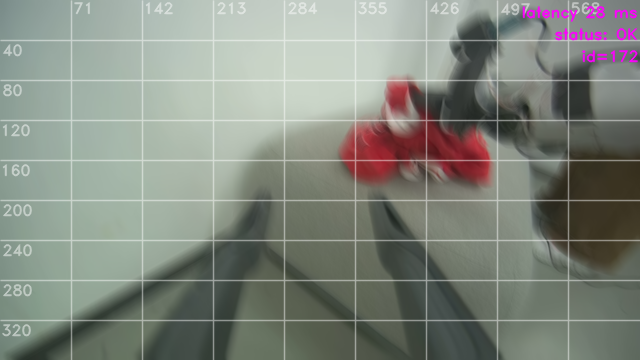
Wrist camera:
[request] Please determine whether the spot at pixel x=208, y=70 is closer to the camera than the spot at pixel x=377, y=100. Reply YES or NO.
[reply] YES
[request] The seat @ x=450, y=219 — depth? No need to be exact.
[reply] 37 cm
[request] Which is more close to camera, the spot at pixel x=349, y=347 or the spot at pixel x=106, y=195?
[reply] The spot at pixel x=106, y=195
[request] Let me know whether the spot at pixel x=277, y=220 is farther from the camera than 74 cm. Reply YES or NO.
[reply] NO
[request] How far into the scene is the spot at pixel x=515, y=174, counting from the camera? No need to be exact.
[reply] 51 cm
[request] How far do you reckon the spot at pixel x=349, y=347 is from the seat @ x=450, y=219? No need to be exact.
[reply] 35 cm
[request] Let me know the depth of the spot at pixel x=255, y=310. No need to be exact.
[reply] 54 cm
